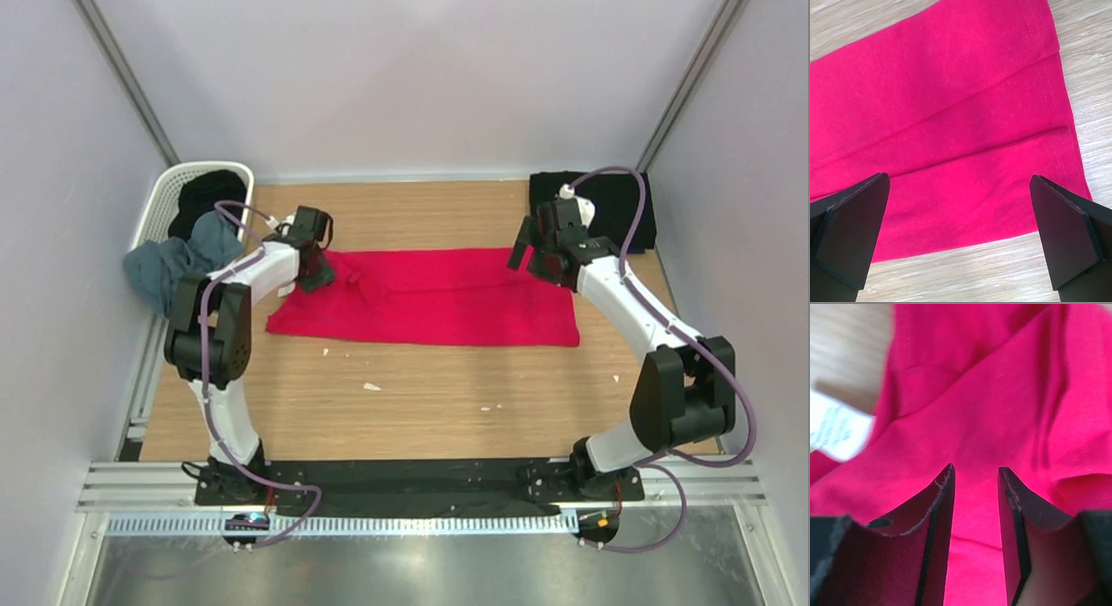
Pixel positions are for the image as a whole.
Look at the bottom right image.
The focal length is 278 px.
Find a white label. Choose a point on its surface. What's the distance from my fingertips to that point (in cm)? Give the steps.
Where the fingertips would meet: at (977, 472), depth ≈ 14.9 cm
White label: at (825, 423), depth ≈ 13.1 cm
Forward = object depth − fingertip depth = 13.1 − 14.9 = -1.8 cm
Right of the fingertips ≈ -7.2 cm
Down from the fingertips ≈ -2.5 cm
Distance = √(forward² + right² + down²) = √((-1.8)² + (-7.2)² + (-2.5)²) = 7.8 cm
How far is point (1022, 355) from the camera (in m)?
0.137
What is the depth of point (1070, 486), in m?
0.163
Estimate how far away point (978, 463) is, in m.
0.159
